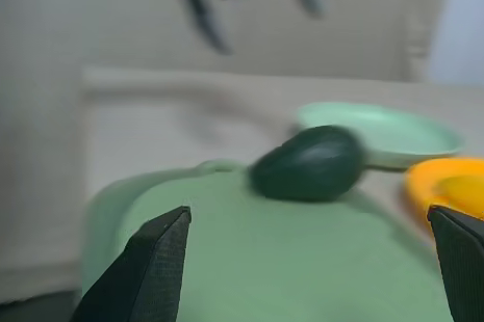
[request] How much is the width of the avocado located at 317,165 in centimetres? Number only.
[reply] 5.5
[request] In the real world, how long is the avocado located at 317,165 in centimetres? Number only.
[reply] 7.9
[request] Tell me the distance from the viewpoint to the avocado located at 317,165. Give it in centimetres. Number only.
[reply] 29.2
